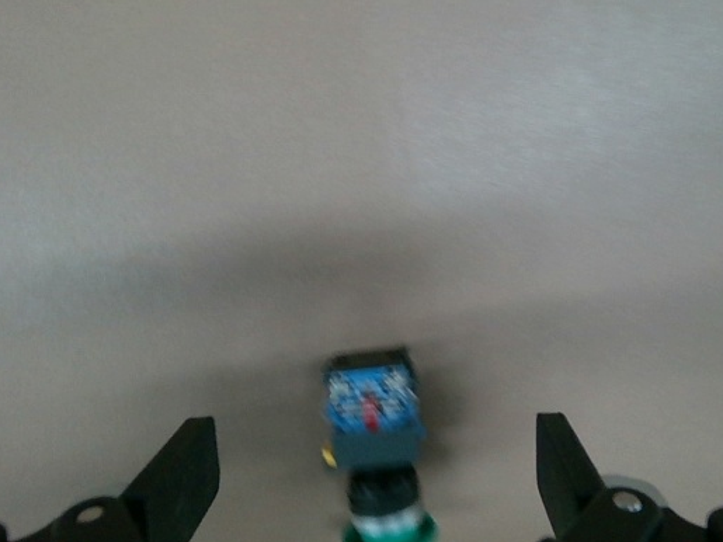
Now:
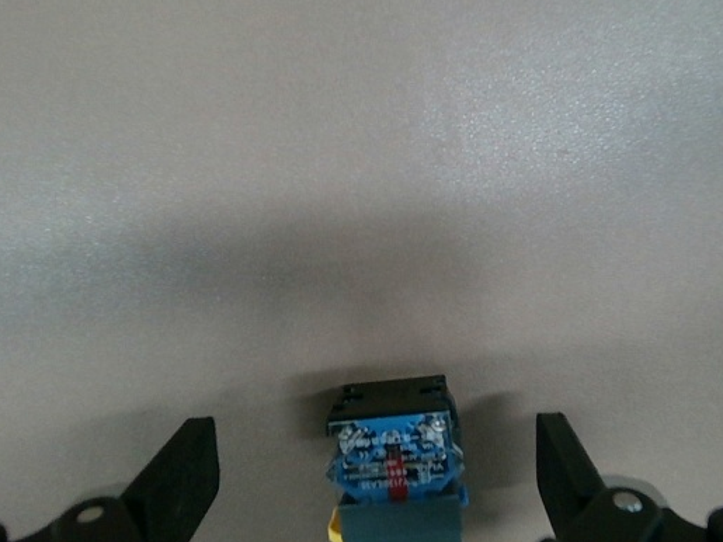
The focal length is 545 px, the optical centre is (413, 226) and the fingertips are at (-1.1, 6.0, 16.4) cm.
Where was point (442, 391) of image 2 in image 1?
[404, 356]
